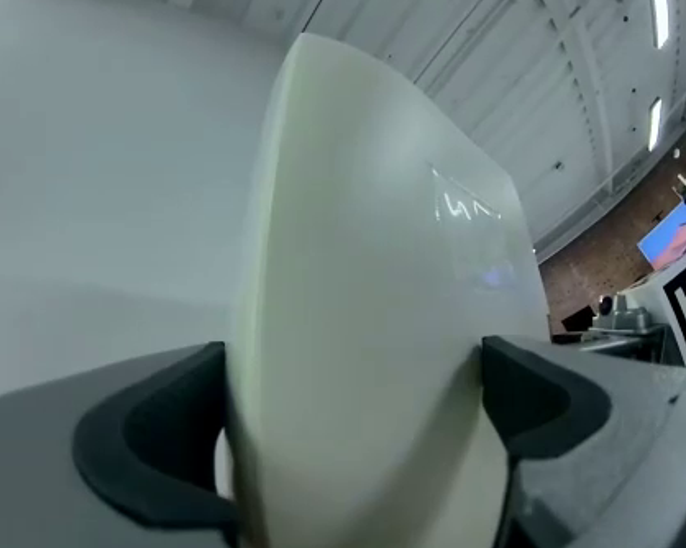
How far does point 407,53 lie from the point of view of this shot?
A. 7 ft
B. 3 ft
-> B
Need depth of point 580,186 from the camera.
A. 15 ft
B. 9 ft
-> B
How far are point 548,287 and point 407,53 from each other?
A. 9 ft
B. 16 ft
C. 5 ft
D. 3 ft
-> B
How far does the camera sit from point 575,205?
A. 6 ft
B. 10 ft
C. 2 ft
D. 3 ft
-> B
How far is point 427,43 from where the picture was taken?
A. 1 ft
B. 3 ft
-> B
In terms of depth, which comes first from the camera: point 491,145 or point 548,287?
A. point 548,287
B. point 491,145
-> B
